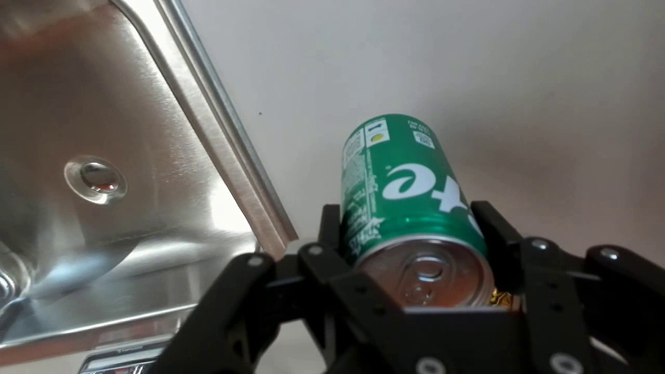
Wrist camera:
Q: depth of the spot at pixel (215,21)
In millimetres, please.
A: 233
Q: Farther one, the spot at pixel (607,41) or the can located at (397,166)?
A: spot at pixel (607,41)
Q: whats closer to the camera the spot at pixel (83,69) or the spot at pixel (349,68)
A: spot at pixel (349,68)
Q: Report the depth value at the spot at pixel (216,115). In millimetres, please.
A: 265
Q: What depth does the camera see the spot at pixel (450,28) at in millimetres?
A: 232
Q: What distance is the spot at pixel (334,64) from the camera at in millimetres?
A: 247
